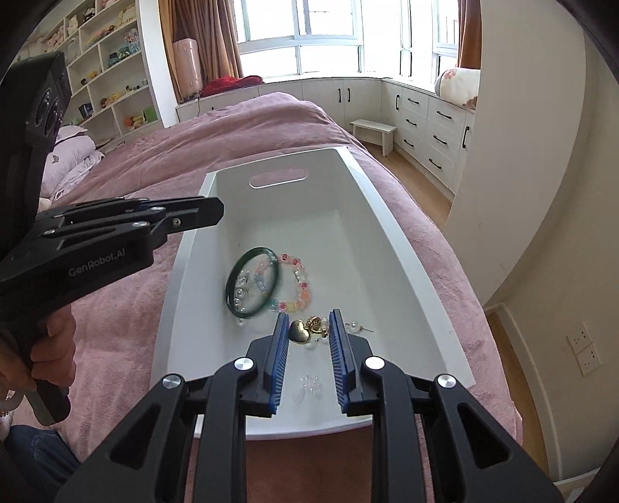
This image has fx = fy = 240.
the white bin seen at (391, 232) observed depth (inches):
6.7
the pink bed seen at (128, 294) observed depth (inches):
10.7
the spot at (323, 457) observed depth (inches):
5.5
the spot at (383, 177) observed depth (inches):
16.5
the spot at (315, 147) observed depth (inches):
21.3
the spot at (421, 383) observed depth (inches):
2.7
